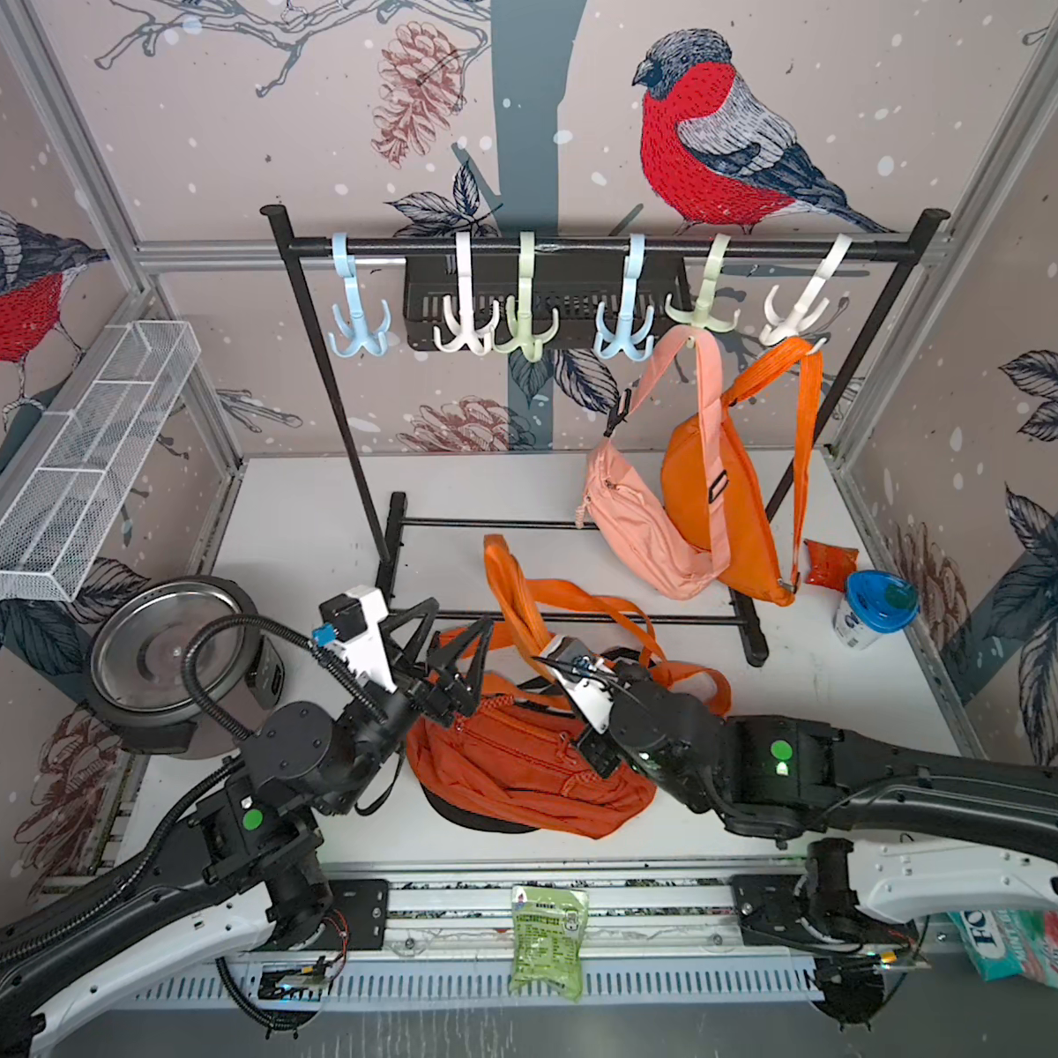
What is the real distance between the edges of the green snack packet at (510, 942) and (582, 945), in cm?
8.0
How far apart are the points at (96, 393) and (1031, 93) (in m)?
1.225
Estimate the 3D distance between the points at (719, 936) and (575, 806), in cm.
21.2
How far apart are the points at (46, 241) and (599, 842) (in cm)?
100.4
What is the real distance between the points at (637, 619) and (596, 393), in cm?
44.0
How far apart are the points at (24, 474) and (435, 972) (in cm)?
72.1
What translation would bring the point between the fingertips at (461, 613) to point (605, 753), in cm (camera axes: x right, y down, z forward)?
13.9, 13.1, -1.8
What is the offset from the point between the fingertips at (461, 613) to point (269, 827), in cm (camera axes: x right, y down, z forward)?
-14.6, 15.2, -12.0
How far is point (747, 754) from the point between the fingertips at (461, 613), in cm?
28.1
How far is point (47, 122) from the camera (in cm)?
79.4
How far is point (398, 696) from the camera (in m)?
0.565
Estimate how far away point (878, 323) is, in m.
0.682
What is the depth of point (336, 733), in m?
0.488
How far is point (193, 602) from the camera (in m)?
0.800
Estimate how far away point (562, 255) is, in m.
0.633
